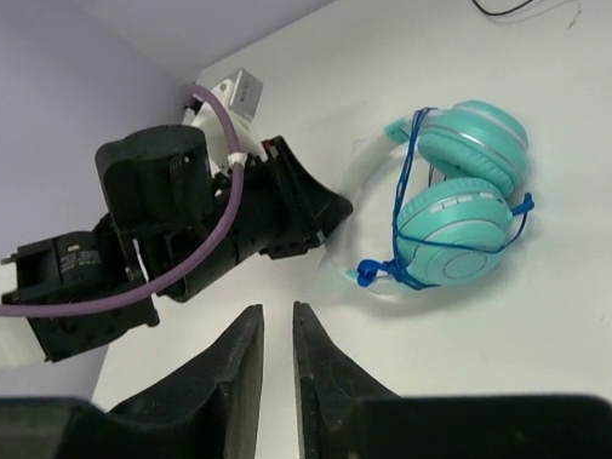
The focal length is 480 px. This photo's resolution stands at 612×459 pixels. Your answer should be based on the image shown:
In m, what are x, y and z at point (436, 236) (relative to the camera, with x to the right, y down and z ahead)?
(0.095, 0.006, 0.350)

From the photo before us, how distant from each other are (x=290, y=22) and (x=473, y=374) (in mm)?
615

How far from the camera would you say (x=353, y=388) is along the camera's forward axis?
0.082 m

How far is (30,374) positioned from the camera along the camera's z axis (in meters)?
0.717

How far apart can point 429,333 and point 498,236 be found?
0.333 feet

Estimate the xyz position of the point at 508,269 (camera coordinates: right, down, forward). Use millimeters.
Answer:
(158, 31, 375)

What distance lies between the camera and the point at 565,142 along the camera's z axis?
387 mm

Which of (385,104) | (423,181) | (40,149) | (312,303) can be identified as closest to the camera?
(423,181)

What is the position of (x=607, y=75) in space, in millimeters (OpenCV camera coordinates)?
(239, -121, 387)

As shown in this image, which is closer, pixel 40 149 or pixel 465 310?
pixel 465 310

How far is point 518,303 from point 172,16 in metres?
0.718

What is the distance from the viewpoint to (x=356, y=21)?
0.650 metres

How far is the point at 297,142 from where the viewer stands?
0.627 meters

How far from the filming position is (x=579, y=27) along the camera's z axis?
422mm

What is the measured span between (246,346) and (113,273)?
0.752ft

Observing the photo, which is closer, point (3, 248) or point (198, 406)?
point (198, 406)

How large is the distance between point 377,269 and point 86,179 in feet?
2.035

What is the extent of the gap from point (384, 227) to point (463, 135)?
135 millimetres

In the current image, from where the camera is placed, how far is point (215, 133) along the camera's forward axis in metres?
0.355

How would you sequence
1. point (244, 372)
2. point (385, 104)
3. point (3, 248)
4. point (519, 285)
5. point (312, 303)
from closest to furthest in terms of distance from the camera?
point (244, 372) → point (519, 285) → point (312, 303) → point (385, 104) → point (3, 248)

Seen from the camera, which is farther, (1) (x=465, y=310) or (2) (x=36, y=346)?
(1) (x=465, y=310)

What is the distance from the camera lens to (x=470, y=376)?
360mm

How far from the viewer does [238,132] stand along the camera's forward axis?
36.7 centimetres
